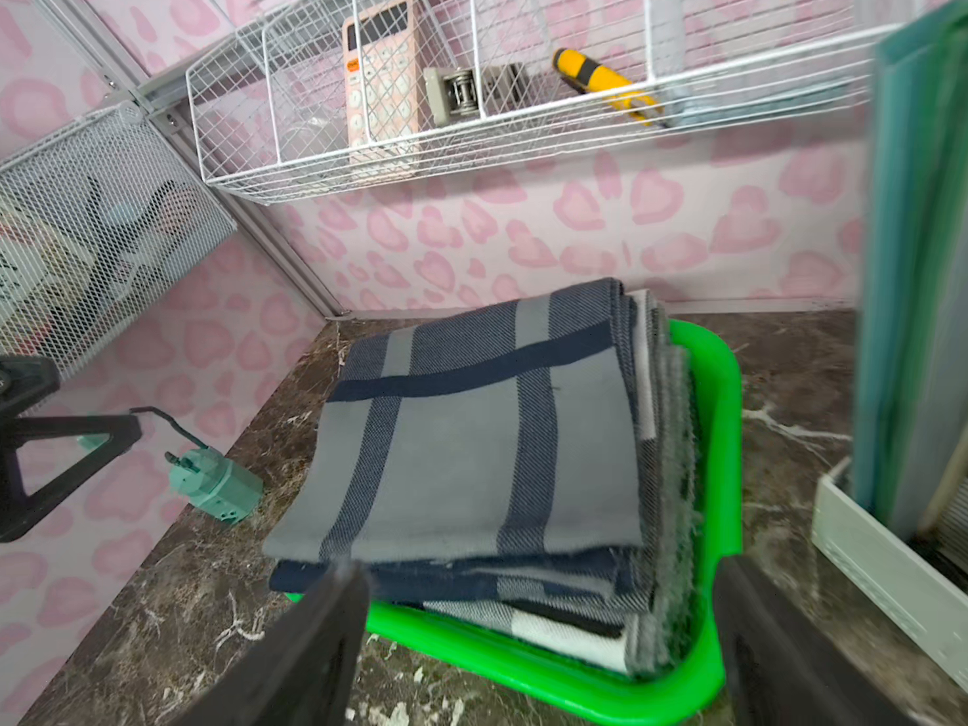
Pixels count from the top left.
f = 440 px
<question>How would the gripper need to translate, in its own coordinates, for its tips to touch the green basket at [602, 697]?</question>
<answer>The TCP reaches the green basket at [602, 697] after a tool-frame translation of 3.5 centimetres to the right, 17.8 centimetres down and 6.7 centimetres forward.</answer>
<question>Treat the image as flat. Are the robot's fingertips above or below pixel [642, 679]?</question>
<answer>In the image, the robot's fingertips are above pixel [642, 679].</answer>
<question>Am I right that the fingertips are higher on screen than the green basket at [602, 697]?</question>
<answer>Yes.</answer>
